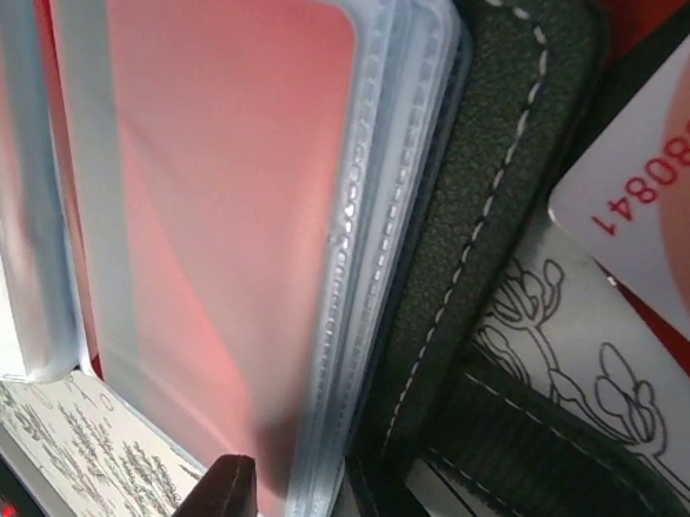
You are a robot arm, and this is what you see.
Question: Of the surface at (127, 174) and the surface at (565, 303), which is a longer way from the camera?
Answer: The surface at (127, 174).

Question: What is the Euclidean distance between the red card @ (220, 214) and the surface at (362, 474)?
Answer: 1.6 inches.

Question: What's the depth to the red card @ (220, 214)?
Answer: 3.2 inches.

Question: Judging from the image, how far is the surface at (565, 303) from the surface at (166, 498)?
Answer: 6.0 inches.

Question: If you measured from the camera, would the surface at (362, 474) or the surface at (282, 513) be closer?
Answer: The surface at (362, 474).

Question: Estimate the camera's range to the surface at (224, 208).
Answer: 3.2 inches.

